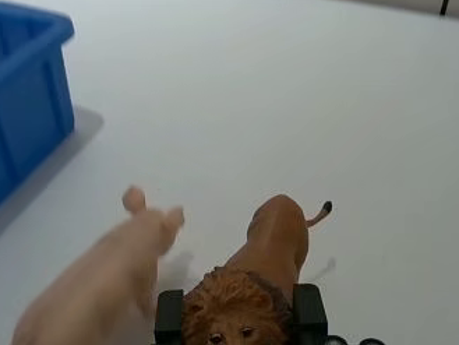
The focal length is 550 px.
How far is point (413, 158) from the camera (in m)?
0.326
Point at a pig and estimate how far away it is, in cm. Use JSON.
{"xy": [92, 298], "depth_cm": 19.9}
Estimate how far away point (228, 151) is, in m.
0.332
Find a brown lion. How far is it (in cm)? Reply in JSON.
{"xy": [271, 238], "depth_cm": 18.2}
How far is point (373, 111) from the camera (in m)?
0.362
